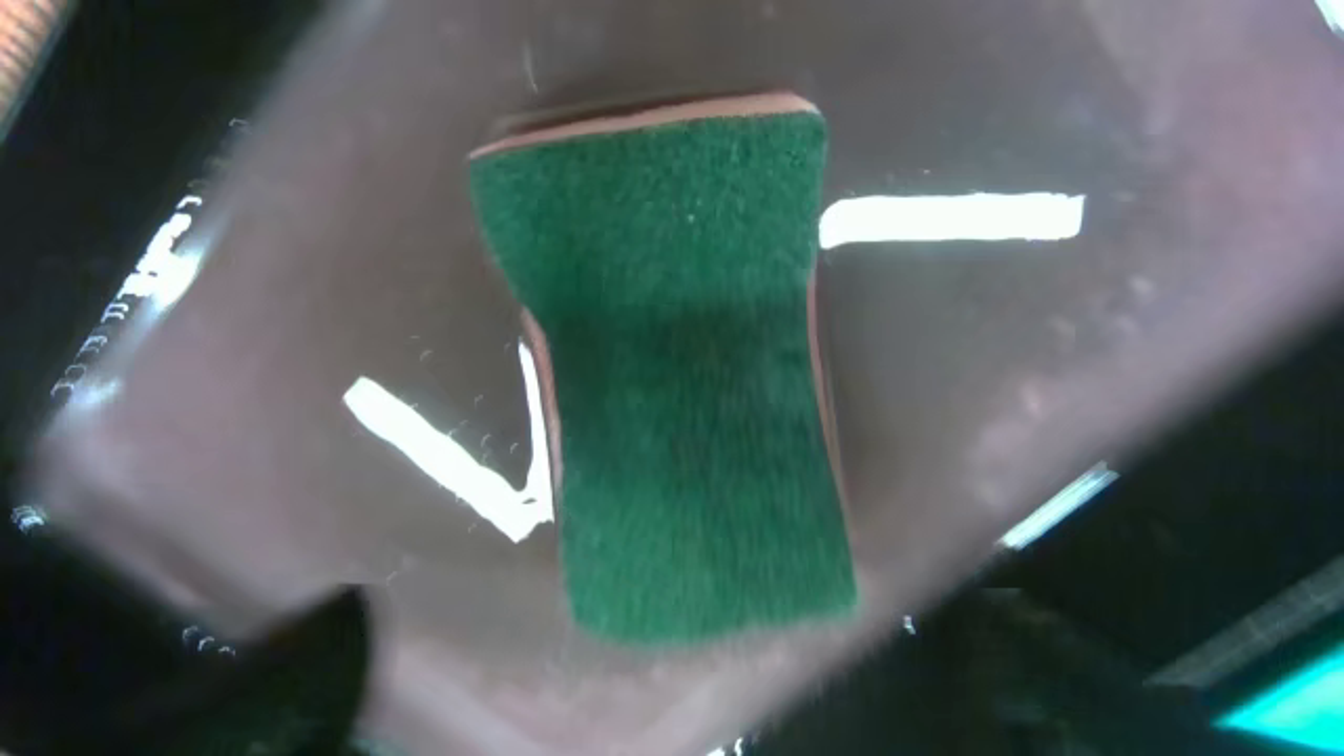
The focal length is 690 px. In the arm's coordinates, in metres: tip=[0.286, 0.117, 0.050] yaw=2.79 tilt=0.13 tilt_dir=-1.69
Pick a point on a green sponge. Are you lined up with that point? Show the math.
Green sponge: at (677, 379)
Where the gripper would land: (673, 531)
Error right in the picture ≈ 0.001 m
Error up in the picture ≈ 0.027 m
Picture right, in the arm's axes = (cos(yaw), sin(yaw)) = (cos(2.79), sin(2.79)) = (-0.939, 0.344)
Picture up, in the arm's axes = (-sin(yaw), cos(yaw)) = (-0.344, -0.939)
Move = error right * picture right + error up * picture up = 0.001 * (-0.939, 0.344) + 0.027 * (-0.344, -0.939) = (-0.010, -0.025) m
New position = tip + move = (0.286, 0.117) + (-0.010, -0.025) = (0.276, 0.092) m
Distance to move = sqrt((-0.010)^2 + (-0.025)^2) = 0.027 m
Lined up (within 0.02 m)? 0.027 >= 0.02, so no
